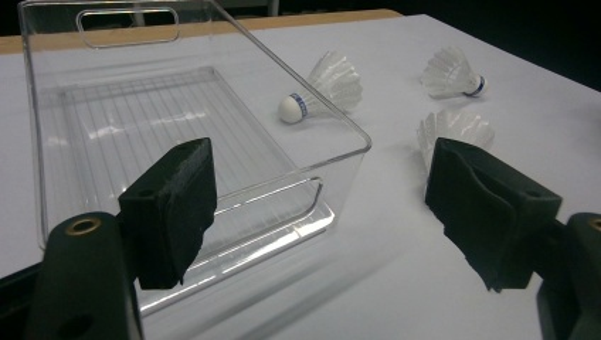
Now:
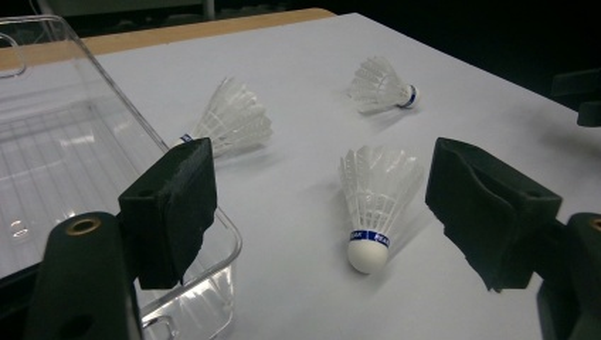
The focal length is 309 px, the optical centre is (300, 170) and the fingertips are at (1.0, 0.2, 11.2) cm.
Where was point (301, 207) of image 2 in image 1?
[383, 159]
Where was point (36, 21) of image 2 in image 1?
[194, 1]
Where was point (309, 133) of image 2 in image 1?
[387, 107]
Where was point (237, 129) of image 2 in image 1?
[335, 92]
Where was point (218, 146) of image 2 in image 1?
[316, 106]
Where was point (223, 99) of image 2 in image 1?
[326, 67]
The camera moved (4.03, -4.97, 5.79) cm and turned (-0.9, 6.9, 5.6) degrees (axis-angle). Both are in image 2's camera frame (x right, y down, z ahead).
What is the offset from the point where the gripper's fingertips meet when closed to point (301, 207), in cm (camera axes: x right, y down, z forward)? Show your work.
Same point in image 1: (383, 159)
Lens distortion: small
Corrected for the turn = (383, 159) rotated by (0.9, -6.9, -5.6) degrees = (343, 148)
Parallax in y = 148 - 207 = -59 px
Pixels from centre = 148 - 170 = -22 px
Depth = (focal length * move down - pixels from centre * move ahead) / parallax = (309 * (-4.97) - (-22) * 5.79) / (-59) = (-1535.73 - (-127.38)) / (-59) = -1408.35 / (-59) = 23.9 cm
Right of the camera = (x - centre x) * depth / focal length = (301 - 300) * 23.9 / 309 = 0.1 cm
Down from the camera = (y - centre y) * depth / focal length = (207 - 170) * 23.9 / 309 = 2.9 cm
From the fingertips = (right, down, depth) - fingertips = (0.1, 2.9, 23.9) - (1.0, 0.2, 11.2) = (-0.9, 2.7, 12.7) cm
Between the fingers? no
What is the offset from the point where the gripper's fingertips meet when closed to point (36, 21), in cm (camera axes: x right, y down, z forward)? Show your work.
Same point in image 1: (194, 1)
Lens distortion: small
Corrected for the turn = (194, 1) rotated by (0.9, -6.9, -5.6) degrees = (132, -1)
Parallax in x = 132 - 36 = 96 px
Pixels from centre = 132 - 300 = -168 px
Depth = (focal length * move right - pixels from centre * move ahead) / parallax = (309 * 4.03 - (-168) * 5.79) / 96 = (1245.27 - (-972.72)) / 96 = 2217.99 / 96 = 23.1 cm
Right of the camera ~ -20.0 cm
Down from the camera ~ -11.2 cm
From the fingertips = (right, down, depth) - fingertips = (-20.0, -11.2, 23.1) - (1.0, 0.2, 11.2) = (-21.0, -11.4, 11.9) cm
Between the fingers? no
